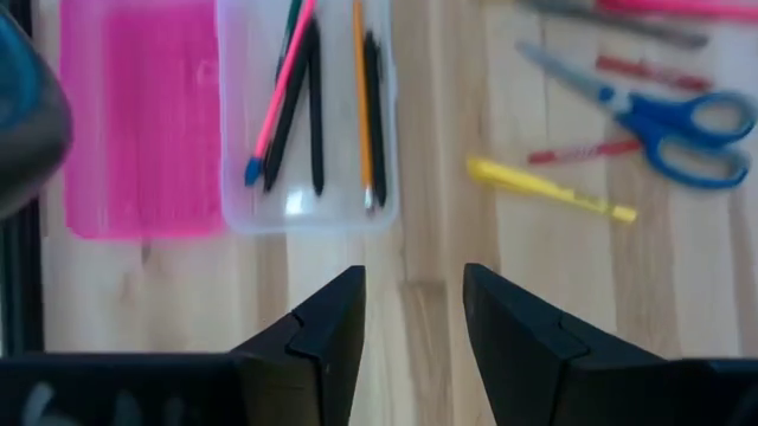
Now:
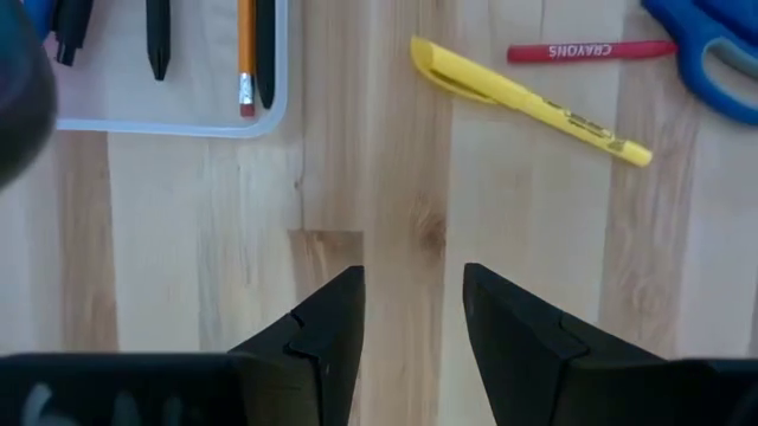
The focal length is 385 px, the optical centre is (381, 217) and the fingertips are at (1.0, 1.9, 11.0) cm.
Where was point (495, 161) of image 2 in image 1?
[528, 227]
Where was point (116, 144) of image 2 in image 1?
[291, 240]
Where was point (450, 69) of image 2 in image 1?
[492, 172]
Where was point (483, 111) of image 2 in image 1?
[516, 196]
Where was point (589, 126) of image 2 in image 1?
[588, 199]
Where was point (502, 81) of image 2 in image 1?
[526, 175]
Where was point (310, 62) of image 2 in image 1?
[406, 176]
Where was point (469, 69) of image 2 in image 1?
[504, 171]
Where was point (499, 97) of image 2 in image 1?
[525, 186]
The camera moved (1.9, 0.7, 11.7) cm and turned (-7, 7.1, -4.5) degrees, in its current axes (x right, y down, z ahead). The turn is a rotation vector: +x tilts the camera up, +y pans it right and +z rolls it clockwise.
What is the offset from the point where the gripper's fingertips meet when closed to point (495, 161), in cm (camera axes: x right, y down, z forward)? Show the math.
In image 1: (528, 227)
Lens distortion: small
With the camera's turn undone = (528, 227) rotated by (7, -7.1, 4.5) degrees = (476, 190)
Disparity in y = 190 - 161 = 29 px
Pixels from centre = 190 - 217 = -27 px
Depth = (focal length × move down - pixels from centre × move ahead) / disparity = (385 × 0.7 - (-27) × 11.7) / 29 = (269.5 - (-315.9)) / 29 = 585.4 / 29 = 20.2 cm
Right of the camera = (x - centre x) × depth / focal length = (495 - 381) × 20.2 / 385 = 6.0 cm
Down from the camera = (y - centre y) × depth / focal length = (161 - 217) × 20.2 / 385 = -2.9 cm
From the fingertips = (right, down, depth) - fingertips = (6.0, -2.9, 20.2) - (1.0, 1.9, 11.0) = (5.0, -4.8, 9.2) cm
Would the fingertips close on that exact spot? no
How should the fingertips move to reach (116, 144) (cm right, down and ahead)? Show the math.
In image 1: (291, 240)
Lens distortion: small
With the camera's turn undone = (291, 240) rotated by (7, -7.1, 4.5) degrees = (239, 184)
Disparity in x = 239 - 116 = 123 px
Pixels from centre = 239 - 381 = -142 px
Depth = (focal length × move right - pixels from centre × move ahead) / disparity = (385 × 1.9 - (-142) × 11.7) / 123 = (731.5 - (-1661.4)) / 123 = 2392.9 / 123 = 19.5 cm
Right of the camera = (x - centre x) × depth / focal length = (116 - 381) × 19.5 / 385 = -13.4 cm
Down from the camera = (y - centre y) × depth / focal length = (144 - 217) × 19.5 / 385 = -3.7 cm
From the fingertips = (right, down, depth) - fingertips = (-13.4, -3.7, 19.5) - (1.0, 1.9, 11.0) = (-14.4, -5.6, 8.5) cm
Would the fingertips close on that exact spot? no
